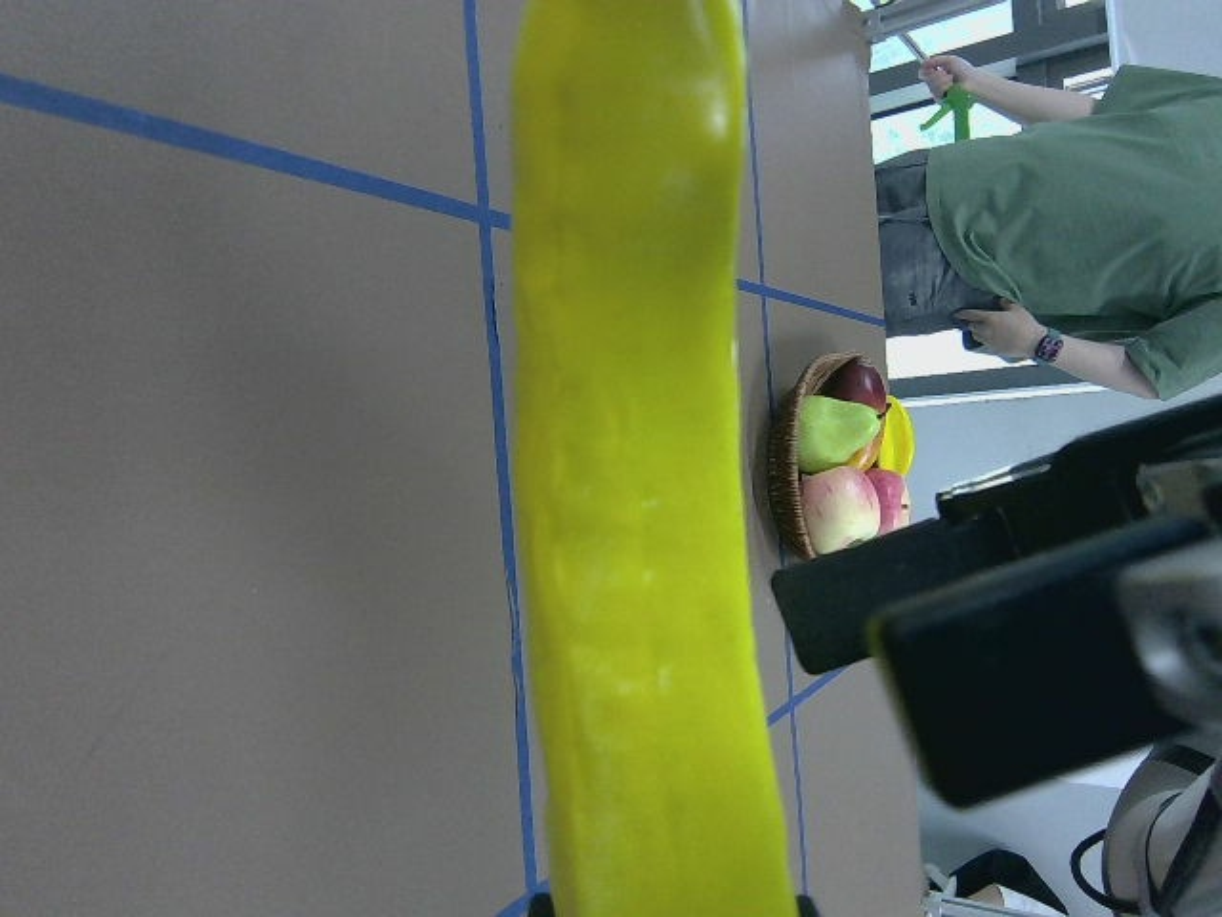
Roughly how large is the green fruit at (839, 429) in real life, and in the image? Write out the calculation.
Actual span ≈ 6.0 cm
Edges: (839, 400), (839, 465)
Span in the image = 465 - 400 = 65 px
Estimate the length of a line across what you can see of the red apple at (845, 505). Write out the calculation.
Actual span ≈ 7.0 cm
Edges: (804, 518), (877, 496)
Span in the image = √((877 - 804)² + (518 - 496)²) = 76 px
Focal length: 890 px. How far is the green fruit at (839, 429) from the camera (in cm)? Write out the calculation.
Distance from the camera = focal length · actual span / span in the image = 890 · 6.0 / 65 = 82.2 cm
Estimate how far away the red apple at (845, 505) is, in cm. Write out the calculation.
Distance from the camera = focal length · actual span / span in the image = 890 · 7.0 / 76 = 82.0 cm
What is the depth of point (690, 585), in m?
0.13
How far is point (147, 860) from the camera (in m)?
0.34
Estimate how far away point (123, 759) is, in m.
0.33
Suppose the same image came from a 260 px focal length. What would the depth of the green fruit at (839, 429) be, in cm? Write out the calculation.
Distance from the camera = focal length · actual span / span in the image = 260 · 6.0 / 65 = 24.0 cm
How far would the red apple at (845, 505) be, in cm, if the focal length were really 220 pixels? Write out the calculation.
Distance from the camera = focal length · actual span / span in the image = 220 · 7.0 / 76 = 20.3 cm
